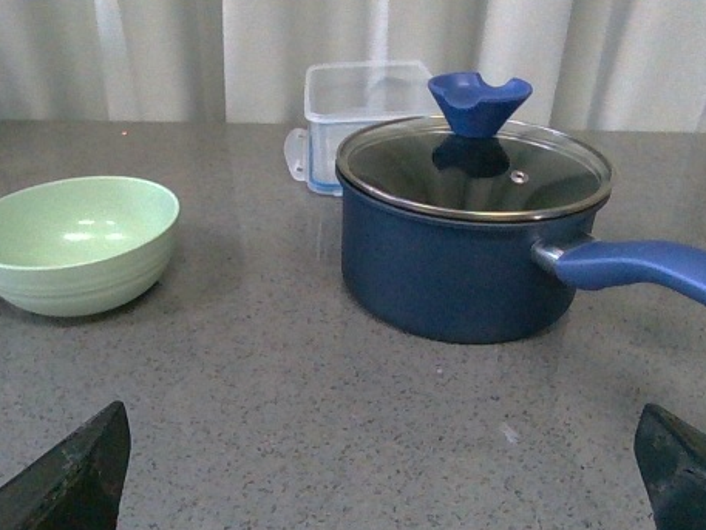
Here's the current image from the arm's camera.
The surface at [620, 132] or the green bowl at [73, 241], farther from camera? surface at [620, 132]
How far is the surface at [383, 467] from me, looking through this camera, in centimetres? 29.1
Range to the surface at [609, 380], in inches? 13.8
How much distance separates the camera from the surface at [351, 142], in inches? 16.4
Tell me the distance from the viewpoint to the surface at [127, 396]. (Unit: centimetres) 32.7
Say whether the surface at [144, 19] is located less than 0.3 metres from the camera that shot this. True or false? False
